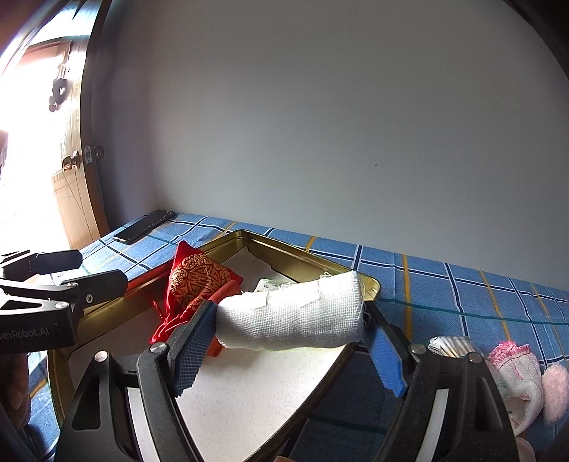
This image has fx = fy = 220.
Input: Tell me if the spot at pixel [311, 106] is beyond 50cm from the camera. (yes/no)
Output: No
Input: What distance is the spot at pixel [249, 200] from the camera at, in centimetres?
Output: 40cm
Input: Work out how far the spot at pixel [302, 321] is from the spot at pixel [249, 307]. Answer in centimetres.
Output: 3cm
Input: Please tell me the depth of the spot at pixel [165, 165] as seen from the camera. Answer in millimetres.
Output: 450mm
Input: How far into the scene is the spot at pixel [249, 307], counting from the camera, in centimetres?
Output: 10cm
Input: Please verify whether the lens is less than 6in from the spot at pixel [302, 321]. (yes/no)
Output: Yes
